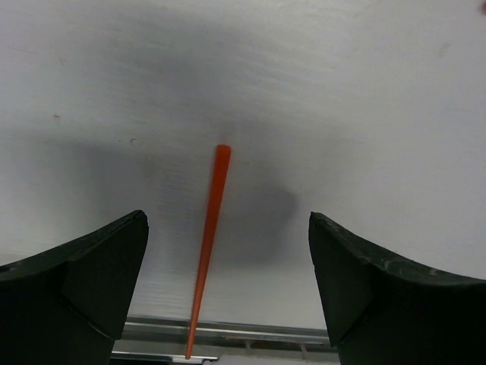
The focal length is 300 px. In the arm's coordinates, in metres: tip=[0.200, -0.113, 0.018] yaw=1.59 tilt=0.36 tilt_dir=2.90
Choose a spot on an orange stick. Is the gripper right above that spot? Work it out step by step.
Orange stick: pixel (211, 228)
Where the gripper would land: (225, 202)
Gap right in the image ≈ -0.008 m
Gap up in the image ≈ -0.018 m
Image right, in the arm's axes = (cos(yaw), sin(yaw)) = (cos(1.59), sin(1.59)) = (-0.019, 1.000)
Image up, in the arm's axes = (-sin(yaw), cos(yaw)) = (-1.000, -0.019)
Move = gap right × image right + gap up × image up = -0.008 × (-0.019, 1.000) + (-0.018) × (-1.000, -0.019) = (0.018, -0.008) m
New position = tip + move = (0.200, -0.113) + (0.018, -0.008) = (0.218, -0.121) m
Length of the move = √(0.018² + (-0.008)²) = 0.01970 m
Lined up (within 0.02 m)? 0.01970 < 0.02, so yes
